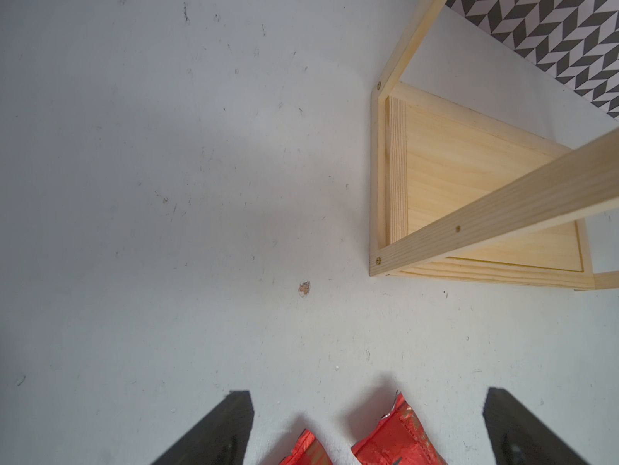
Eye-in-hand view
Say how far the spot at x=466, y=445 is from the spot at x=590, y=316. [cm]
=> 39.1 centimetres
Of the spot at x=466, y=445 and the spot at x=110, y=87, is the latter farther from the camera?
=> yep
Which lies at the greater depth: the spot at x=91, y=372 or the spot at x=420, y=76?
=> the spot at x=420, y=76
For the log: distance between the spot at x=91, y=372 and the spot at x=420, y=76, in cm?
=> 38.9 centimetres
